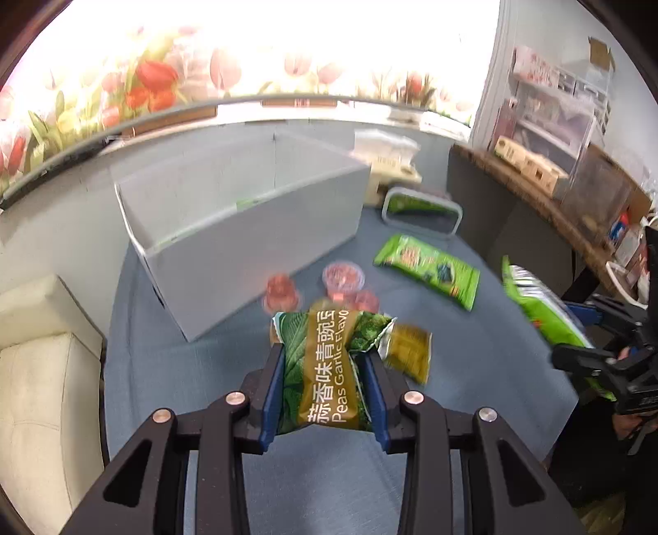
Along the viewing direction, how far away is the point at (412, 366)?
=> The point at (412, 366) sits about 22.6 centimeters away.
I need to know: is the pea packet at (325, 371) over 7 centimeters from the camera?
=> yes
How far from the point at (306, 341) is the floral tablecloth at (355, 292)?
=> I'd need a view that shows the floral tablecloth, and this one doesn't.
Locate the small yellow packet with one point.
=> (409, 352)
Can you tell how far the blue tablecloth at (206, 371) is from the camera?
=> 21.7 centimeters or so.
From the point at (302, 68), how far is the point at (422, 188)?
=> Roughly 34.2 centimeters in a straight line.
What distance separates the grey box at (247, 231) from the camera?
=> Close to 21.3 centimeters.
